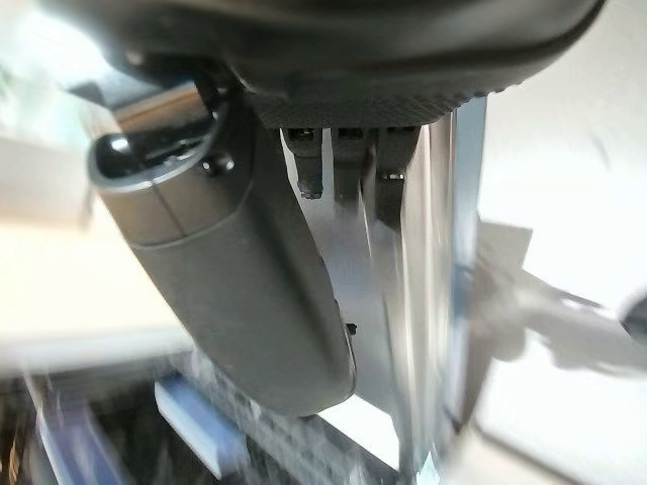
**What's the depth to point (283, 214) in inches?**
2.5

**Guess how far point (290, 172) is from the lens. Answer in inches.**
5.0

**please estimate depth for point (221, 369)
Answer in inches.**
3.3

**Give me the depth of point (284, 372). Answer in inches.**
3.4

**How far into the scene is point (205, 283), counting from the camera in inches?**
2.5

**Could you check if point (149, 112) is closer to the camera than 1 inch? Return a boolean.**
false

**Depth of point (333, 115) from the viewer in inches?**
2.8

